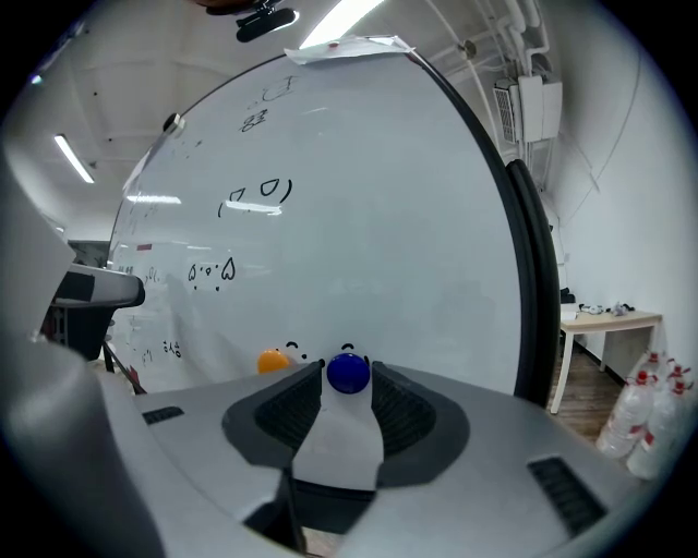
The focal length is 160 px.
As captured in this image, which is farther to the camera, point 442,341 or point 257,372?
point 257,372

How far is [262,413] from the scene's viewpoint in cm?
4.9

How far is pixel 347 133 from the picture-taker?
0.131 meters

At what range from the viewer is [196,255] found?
146mm

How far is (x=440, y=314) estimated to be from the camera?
4.01 inches

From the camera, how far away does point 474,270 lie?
0.101m

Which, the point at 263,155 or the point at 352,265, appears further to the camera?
the point at 263,155

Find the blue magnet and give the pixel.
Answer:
[347,373]

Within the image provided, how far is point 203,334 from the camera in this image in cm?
13.3

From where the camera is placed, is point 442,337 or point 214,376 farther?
point 214,376

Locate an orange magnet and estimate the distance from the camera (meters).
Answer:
(273,361), 0.111 meters

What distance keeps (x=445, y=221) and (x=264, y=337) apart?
0.545ft

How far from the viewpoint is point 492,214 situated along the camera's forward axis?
10.2 cm

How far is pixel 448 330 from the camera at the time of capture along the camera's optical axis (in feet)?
0.326

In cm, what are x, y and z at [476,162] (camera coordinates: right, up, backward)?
(11.6, 10.8, -10.8)

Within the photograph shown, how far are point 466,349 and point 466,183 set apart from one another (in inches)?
5.14

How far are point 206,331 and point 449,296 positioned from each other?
8.60 inches

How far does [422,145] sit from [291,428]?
0.229 m

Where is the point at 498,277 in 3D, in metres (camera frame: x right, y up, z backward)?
(0.111, 0.003, -0.096)
